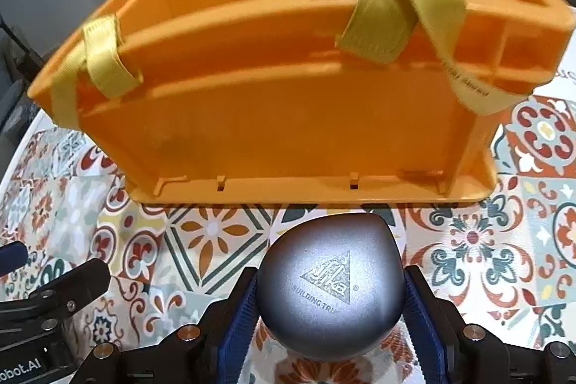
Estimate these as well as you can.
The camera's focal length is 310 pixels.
I'd like to know the width of the grey rounded case at x=330, y=291. (in centimetres) Digits only.
Answer: 5.2
For this image, determine the depth of the grey rounded case at x=330, y=291. (in centimetres) Digits only.
Answer: 9.6
